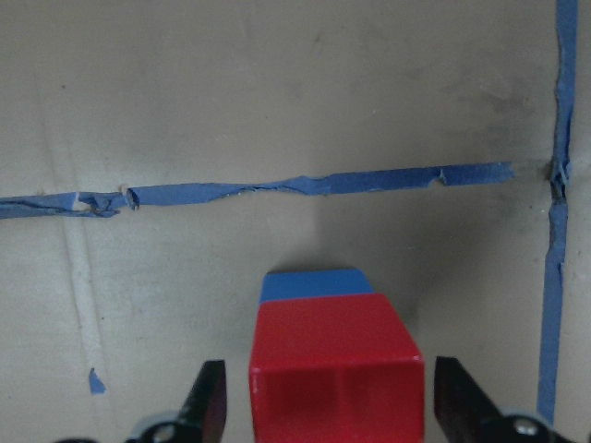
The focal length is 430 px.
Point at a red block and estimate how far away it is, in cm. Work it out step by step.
Location: (337, 368)
Edge pixels: (249, 368), (423, 368)
Size in the image = 423 - 249 = 174 px
Actual size ≈ 5.0 cm
Distance = focal length · actual size / size in the image = 430 · 5.0 / 174 = 12.4 cm
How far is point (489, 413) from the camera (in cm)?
11.3
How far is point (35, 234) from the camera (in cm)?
21.1
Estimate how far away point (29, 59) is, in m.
0.195
